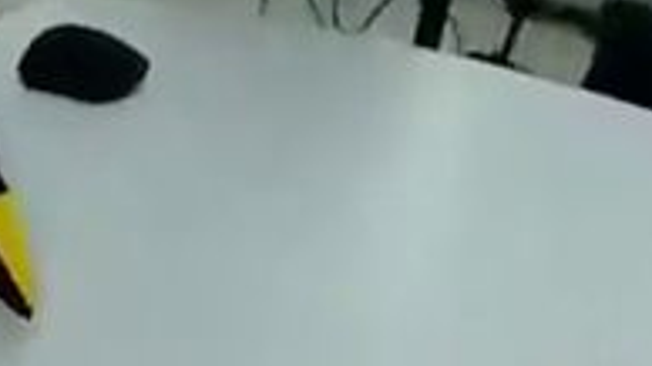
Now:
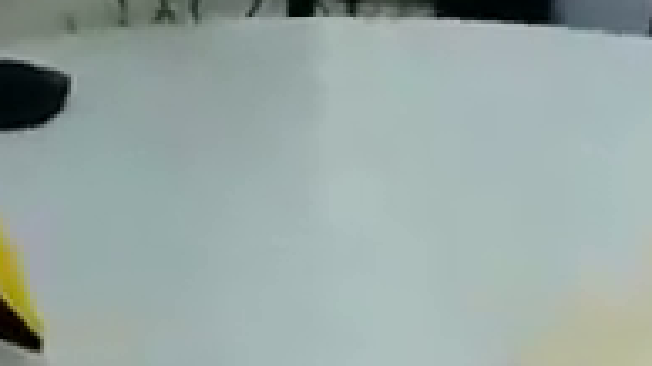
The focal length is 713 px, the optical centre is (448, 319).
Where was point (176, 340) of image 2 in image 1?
[129, 362]
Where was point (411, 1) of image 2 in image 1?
[577, 34]
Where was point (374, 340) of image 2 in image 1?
out of view
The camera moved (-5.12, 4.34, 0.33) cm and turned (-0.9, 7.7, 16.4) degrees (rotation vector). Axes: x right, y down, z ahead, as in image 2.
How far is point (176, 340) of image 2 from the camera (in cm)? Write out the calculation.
Same point in image 1: (129, 362)
Lens distortion: too large to triangulate
Estimated depth ~ 22.9 cm
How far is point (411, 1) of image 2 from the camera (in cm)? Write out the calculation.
Same point in image 1: (577, 34)
Lens distortion: too large to triangulate
Estimated depth ~ 353.8 cm
